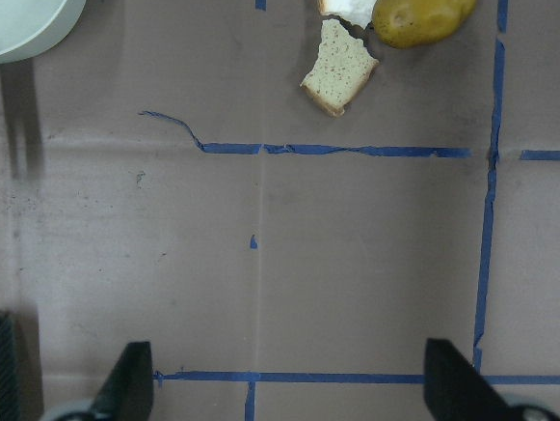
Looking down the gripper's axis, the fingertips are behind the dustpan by two hundred ninety-four millimetres.
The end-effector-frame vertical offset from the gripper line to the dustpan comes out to one hundred ninety-nine millimetres up.
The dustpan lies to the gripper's left.
